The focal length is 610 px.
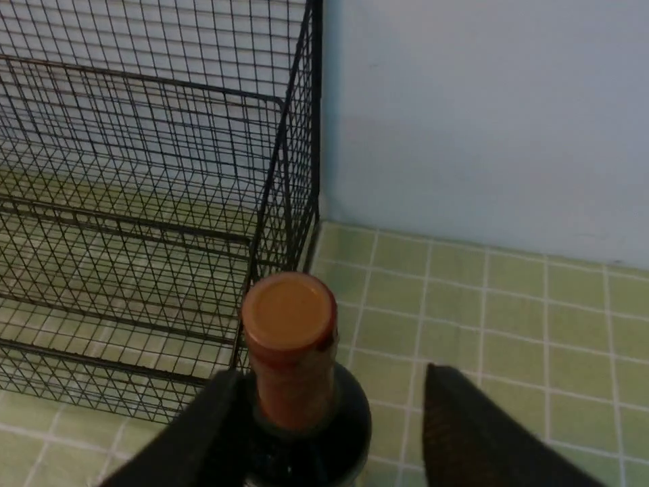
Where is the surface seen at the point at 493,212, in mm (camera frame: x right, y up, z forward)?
(142, 26, 519)

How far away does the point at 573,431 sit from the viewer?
434 millimetres

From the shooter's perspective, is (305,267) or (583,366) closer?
(583,366)

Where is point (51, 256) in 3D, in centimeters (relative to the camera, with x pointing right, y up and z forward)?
(-23.6, -1.1, 52.7)

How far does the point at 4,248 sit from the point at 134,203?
116 millimetres

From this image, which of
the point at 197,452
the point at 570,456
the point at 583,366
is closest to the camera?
the point at 197,452

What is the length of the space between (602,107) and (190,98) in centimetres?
30.2

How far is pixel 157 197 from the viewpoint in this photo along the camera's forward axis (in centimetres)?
58.0

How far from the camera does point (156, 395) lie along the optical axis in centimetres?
44.5

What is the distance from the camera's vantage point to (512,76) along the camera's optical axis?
41.7 centimetres

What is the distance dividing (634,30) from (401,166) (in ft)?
0.612

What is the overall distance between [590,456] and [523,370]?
74mm

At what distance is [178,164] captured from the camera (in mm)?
553

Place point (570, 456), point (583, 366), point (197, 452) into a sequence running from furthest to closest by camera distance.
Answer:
1. point (583, 366)
2. point (570, 456)
3. point (197, 452)

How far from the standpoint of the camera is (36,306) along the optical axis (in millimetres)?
496

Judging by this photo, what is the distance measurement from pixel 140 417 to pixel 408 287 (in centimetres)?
23.5

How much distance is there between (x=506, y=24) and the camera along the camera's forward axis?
0.392 metres

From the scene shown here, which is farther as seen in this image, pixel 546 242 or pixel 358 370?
pixel 546 242

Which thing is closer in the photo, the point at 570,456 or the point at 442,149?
the point at 570,456

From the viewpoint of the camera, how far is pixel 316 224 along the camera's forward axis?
559 mm

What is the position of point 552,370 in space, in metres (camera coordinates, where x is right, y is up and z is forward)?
(0.172, -0.096, 0.466)

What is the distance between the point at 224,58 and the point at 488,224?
25.7 centimetres

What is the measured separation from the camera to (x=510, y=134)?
17.89 inches
